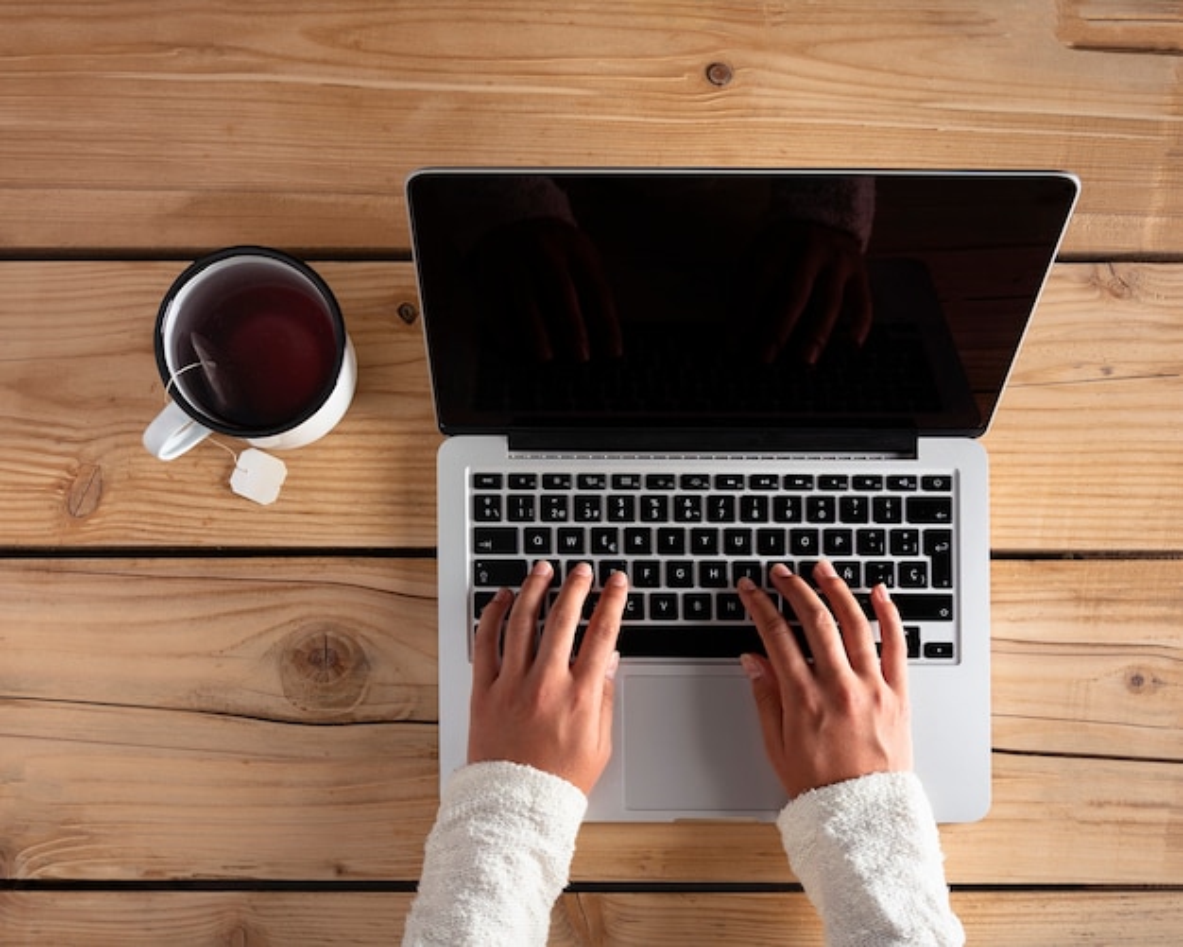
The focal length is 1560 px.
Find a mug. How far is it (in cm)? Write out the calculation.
Location: (250, 354)
Edges: (159, 458), (318, 276)
Size in pixels = sqrt((318 - 159)**2 + (458 - 276)**2) = 242 px
Actual size ~ 12.7 cm
Depth = focal length * actual size / size in pixels = 1560 * 12.7 / 242 = 81.9 cm
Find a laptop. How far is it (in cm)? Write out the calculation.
Location: (724, 430)
Edges: (662, 169), (781, 804)
Size in pixels = sqrt((781 - 662)**2 + (804 - 169)**2) = 646 px
Actual size ~ 34.7 cm
Depth = focal length * actual size / size in pixels = 1560 * 34.7 / 646 = 83.8 cm
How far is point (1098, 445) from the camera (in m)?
0.880
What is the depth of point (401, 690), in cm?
87.7
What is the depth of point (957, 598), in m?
0.851
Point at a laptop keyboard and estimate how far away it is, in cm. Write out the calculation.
Location: (724, 547)
Edges: (475, 535), (951, 558)
Size in pixels = sqrt((951 - 475)**2 + (558 - 535)**2) = 477 px
Actual size ~ 26.1 cm
Depth = focal length * actual size / size in pixels = 1560 * 26.1 / 477 = 85.4 cm
